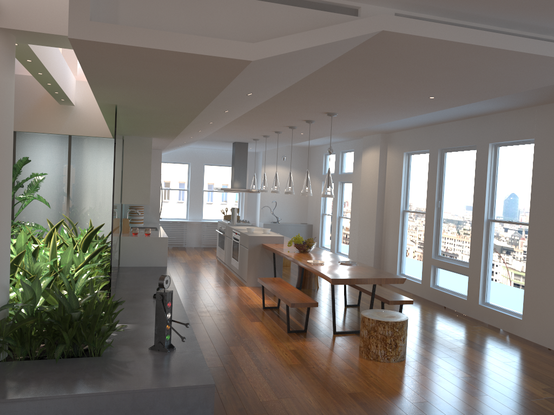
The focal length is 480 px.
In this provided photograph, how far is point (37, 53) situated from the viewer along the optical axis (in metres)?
4.33

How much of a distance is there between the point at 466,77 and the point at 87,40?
8.91 ft

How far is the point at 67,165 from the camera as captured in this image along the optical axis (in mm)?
7300

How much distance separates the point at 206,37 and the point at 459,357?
4.04 meters

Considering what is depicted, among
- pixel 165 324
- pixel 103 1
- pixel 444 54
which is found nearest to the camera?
pixel 103 1

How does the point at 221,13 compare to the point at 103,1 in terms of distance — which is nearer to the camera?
the point at 103,1

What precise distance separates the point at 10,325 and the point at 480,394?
3.60 meters

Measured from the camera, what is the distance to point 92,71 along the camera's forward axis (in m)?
2.87

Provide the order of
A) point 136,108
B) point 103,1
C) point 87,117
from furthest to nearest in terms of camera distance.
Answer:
point 87,117 → point 136,108 → point 103,1

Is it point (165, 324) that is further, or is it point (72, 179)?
point (72, 179)

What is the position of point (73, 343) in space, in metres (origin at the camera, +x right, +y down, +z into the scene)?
(-1.46, 0.98, 3.45)

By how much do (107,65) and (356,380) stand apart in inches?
124

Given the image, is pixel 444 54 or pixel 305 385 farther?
pixel 305 385

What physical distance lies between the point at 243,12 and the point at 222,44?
11.3 inches

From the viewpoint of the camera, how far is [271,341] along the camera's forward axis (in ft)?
16.6

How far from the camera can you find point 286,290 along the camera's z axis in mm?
5808

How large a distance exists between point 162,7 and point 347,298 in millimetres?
5652

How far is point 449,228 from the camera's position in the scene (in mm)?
7115

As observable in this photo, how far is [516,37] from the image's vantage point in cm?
293

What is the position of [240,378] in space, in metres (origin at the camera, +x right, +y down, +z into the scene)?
(-0.31, 1.44, 4.04)

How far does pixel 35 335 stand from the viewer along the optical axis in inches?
130

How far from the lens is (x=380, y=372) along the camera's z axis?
14.2 ft

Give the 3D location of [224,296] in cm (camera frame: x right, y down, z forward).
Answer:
(-77, 130, 698)
